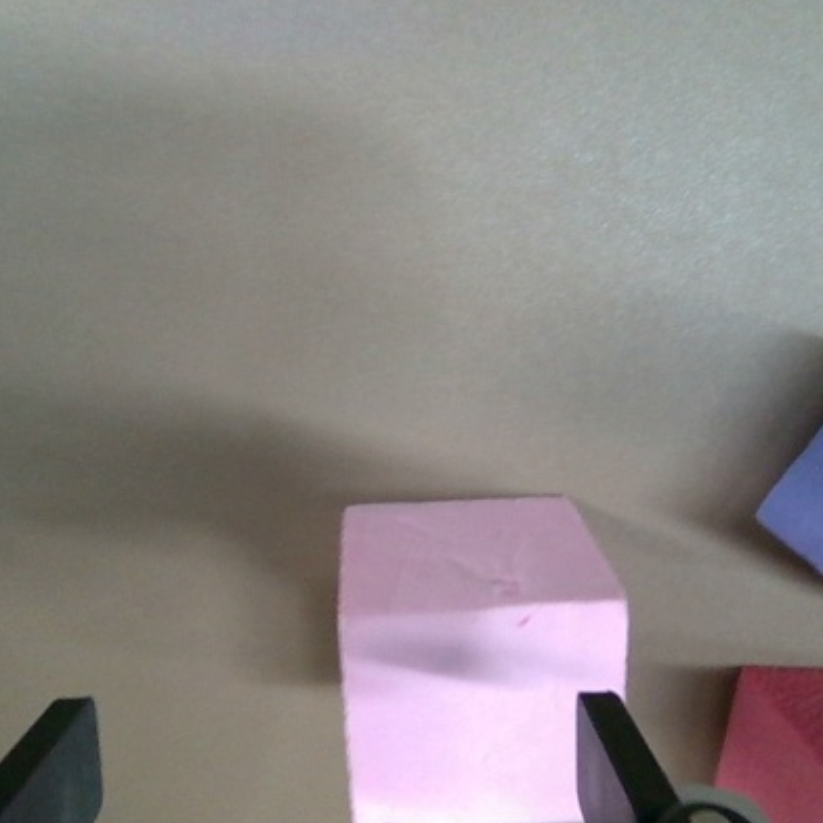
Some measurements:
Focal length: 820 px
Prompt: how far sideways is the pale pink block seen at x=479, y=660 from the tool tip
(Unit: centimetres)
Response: Roughly 3.0 centimetres right.

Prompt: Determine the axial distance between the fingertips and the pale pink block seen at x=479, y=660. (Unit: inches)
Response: About 0.5 inches.

